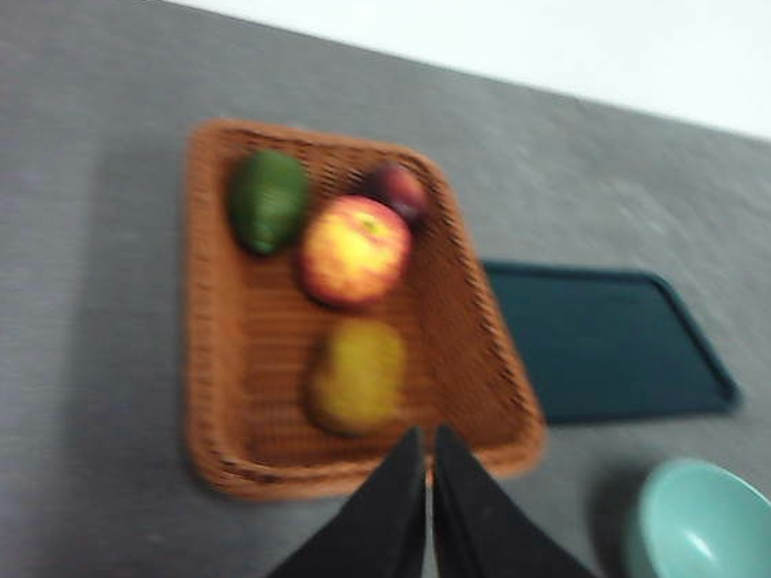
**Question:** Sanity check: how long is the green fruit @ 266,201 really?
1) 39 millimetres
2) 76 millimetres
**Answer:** 2

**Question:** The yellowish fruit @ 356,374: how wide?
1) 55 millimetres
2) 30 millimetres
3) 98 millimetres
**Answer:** 1

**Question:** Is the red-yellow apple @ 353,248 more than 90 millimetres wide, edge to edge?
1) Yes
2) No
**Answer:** 2

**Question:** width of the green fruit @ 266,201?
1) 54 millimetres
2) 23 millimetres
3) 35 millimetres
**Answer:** 1

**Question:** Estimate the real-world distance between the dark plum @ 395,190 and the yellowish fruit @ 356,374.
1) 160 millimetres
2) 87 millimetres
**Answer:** 1

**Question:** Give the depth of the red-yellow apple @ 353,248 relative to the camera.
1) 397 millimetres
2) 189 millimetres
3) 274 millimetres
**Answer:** 1

